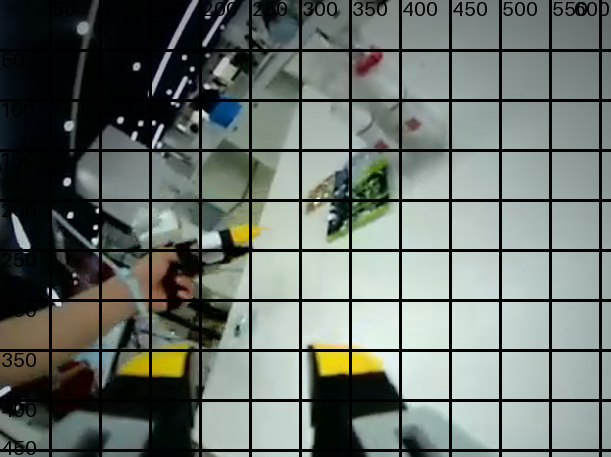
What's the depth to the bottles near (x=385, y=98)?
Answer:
Roughly 28.4cm.
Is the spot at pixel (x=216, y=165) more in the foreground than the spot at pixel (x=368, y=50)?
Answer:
Nope.
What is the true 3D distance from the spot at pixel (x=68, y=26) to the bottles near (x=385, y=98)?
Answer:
Roughly 332.5cm.
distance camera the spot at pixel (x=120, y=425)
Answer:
Roughly 4.7cm.
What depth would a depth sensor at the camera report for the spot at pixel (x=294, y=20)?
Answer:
Roughly 290.7cm.
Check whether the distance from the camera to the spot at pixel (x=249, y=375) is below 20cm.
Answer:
Nope.
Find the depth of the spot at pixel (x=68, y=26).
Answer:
Roughly 171.1cm.
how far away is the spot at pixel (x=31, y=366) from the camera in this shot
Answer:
Roughly 21.6cm.
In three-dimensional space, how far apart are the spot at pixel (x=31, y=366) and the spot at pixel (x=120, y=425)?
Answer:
Roughly 35.2cm.
